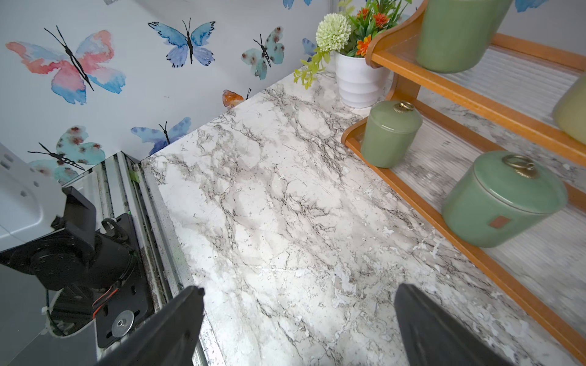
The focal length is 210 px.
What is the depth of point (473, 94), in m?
0.220
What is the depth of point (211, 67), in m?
0.544
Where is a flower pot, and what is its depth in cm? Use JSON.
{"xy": [361, 80], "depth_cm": 40.4}
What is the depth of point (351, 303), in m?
0.267
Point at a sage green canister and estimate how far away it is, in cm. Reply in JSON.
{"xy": [509, 192], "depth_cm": 20.7}
